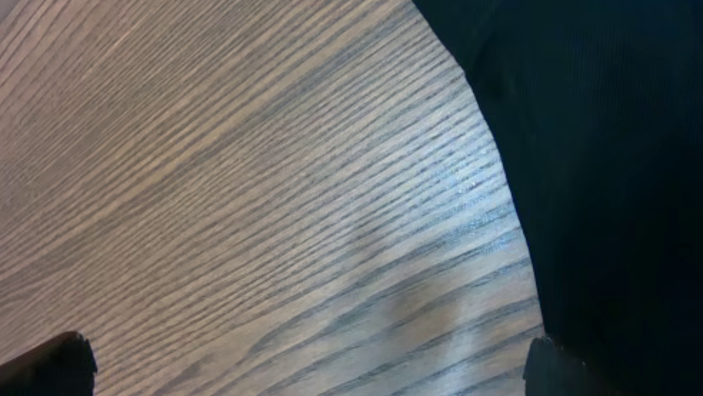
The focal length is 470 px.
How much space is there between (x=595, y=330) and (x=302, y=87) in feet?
0.46

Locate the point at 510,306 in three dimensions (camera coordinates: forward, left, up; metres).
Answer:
(0.166, -0.054, -0.037)

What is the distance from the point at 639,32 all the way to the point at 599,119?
0.03 m

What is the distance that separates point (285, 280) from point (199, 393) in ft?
0.24

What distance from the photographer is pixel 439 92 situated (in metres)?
0.18

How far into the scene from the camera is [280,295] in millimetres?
199

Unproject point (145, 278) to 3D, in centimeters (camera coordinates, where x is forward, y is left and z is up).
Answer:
(22.8, 10.5, -4.1)

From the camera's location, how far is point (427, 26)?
0.18 metres

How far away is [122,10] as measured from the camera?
0.784ft

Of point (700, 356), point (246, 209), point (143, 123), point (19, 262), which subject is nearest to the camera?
point (700, 356)

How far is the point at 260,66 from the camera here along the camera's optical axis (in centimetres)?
20.5

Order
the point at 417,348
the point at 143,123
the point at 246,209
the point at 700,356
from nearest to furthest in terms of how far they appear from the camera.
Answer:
1. the point at 700,356
2. the point at 417,348
3. the point at 246,209
4. the point at 143,123

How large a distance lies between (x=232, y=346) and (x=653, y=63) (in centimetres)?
19.2

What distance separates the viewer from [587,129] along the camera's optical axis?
15.6 centimetres

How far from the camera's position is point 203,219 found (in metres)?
0.22

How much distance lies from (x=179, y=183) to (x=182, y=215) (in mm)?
16

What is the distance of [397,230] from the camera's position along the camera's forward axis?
181 mm

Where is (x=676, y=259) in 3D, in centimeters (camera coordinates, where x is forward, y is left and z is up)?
(14.8, -9.7, -1.8)

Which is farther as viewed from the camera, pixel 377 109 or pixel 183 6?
pixel 183 6

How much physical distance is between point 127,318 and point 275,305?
9.0cm

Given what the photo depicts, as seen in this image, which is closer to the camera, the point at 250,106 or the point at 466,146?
the point at 466,146

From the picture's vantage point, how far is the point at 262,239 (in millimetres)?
204

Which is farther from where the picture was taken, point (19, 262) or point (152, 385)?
point (19, 262)
